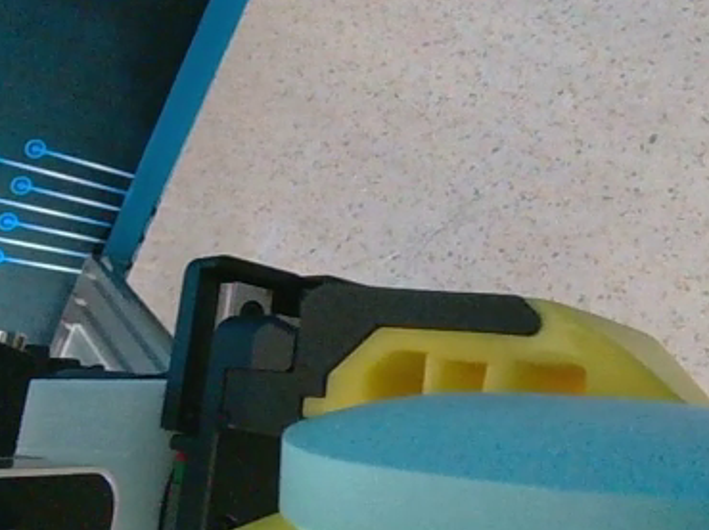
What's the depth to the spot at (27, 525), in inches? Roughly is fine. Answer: roughly 4 inches
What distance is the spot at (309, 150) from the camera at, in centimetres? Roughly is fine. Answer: roughly 56 centimetres
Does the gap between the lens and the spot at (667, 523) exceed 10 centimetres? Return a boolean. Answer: false
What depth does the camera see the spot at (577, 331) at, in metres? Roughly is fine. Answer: roughly 0.10 metres
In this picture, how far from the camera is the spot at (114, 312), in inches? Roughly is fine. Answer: roughly 28 inches
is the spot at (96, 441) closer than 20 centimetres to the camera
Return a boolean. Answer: true
